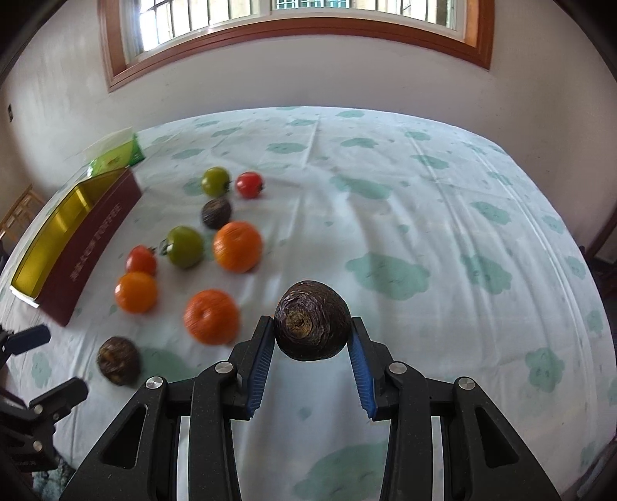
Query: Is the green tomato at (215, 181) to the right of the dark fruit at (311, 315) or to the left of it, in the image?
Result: left
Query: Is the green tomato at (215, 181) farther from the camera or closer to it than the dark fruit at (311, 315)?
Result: farther
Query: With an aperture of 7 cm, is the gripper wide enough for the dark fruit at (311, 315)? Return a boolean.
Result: true
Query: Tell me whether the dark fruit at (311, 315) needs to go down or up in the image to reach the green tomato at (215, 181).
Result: up
